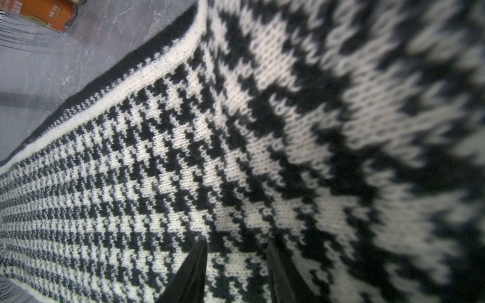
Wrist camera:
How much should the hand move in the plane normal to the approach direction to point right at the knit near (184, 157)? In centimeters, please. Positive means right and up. (-3.7, 3.3)
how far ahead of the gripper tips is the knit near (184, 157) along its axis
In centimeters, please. 3.8
